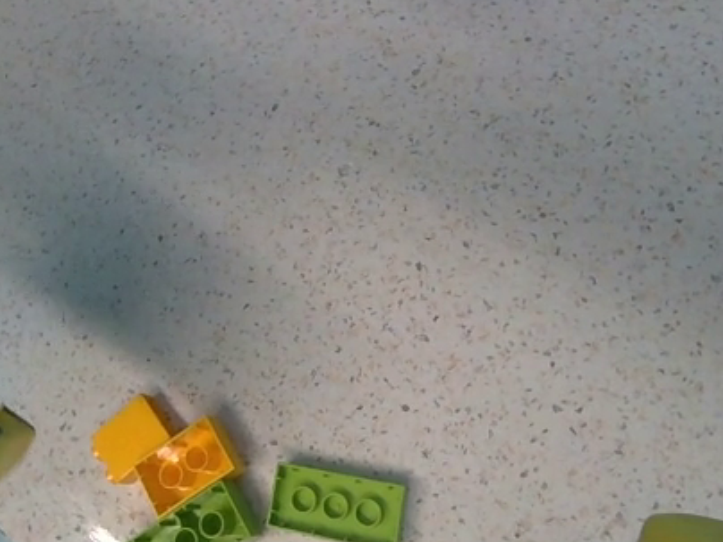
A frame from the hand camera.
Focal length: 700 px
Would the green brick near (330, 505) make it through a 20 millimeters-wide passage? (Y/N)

N

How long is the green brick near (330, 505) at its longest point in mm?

64

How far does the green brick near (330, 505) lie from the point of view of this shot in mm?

340

